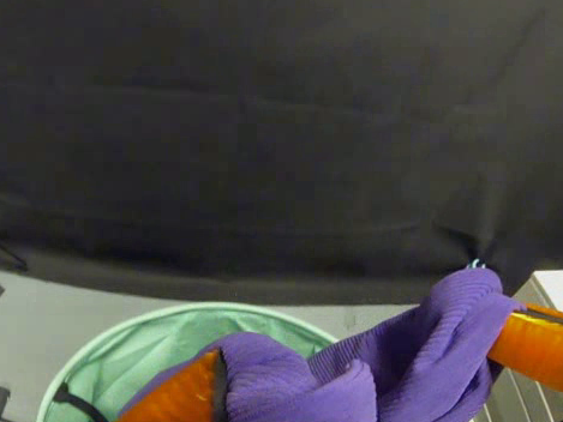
The pale floor seen at (21, 323) and the point at (81, 107) sit about 680 millimetres from each other.
Measured from the camera, the pale floor seen at (21, 323) is 803 millimetres away.
The estimated depth of the point at (471, 95) from the camera is 643 millimetres.
As the crow flies, the point at (137, 222) to the point at (471, 95) is 758 millimetres.
The straight-line distance between the point at (52, 221) and the point at (418, 285) is 1007 millimetres.
Between the point at (9, 55) and the point at (137, 222), the more distant from the lens is the point at (137, 222).
Between the point at (52, 221) and the point at (442, 78), the one that lies farther from the camera is the point at (52, 221).
